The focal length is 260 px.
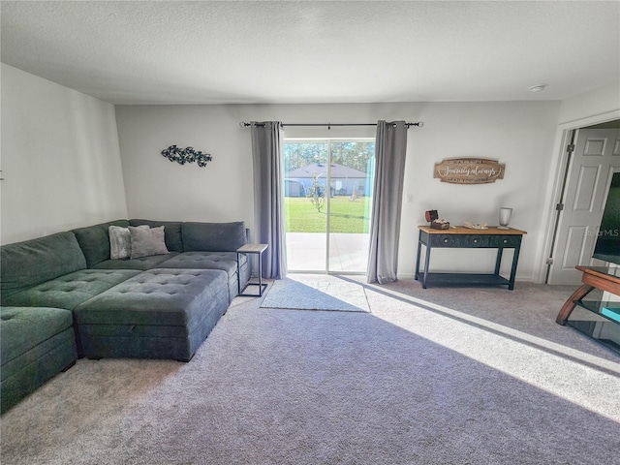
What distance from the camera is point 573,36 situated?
1794 millimetres

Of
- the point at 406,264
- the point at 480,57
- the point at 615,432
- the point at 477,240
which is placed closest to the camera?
the point at 615,432

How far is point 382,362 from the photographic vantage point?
80.6 inches

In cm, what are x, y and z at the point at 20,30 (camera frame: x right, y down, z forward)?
(-200, -140, 177)

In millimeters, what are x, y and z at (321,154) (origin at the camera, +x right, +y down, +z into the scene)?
(160, -1122, 3674)

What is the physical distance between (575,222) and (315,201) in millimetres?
3519

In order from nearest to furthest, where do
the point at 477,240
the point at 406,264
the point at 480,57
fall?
the point at 480,57, the point at 477,240, the point at 406,264

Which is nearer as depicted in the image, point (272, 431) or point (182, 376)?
point (272, 431)

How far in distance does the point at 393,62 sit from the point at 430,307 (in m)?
2.53

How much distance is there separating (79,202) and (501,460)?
173 inches

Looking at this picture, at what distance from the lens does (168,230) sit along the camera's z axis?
3.44 meters

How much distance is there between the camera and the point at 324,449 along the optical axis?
4.51 feet

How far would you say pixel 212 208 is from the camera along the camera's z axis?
12.5 feet

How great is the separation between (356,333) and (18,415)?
2.38 meters

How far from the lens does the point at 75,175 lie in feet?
9.83

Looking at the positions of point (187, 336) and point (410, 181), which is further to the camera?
point (410, 181)

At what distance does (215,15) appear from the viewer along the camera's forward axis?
1614mm

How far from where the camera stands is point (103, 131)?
11.1ft

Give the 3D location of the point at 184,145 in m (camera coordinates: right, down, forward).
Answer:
(-1.78, -1.23, 3.63)

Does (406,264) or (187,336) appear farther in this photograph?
(406,264)

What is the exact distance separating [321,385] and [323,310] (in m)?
1.07

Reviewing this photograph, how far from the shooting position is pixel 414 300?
3102mm

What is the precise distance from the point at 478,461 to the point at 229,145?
3886 mm
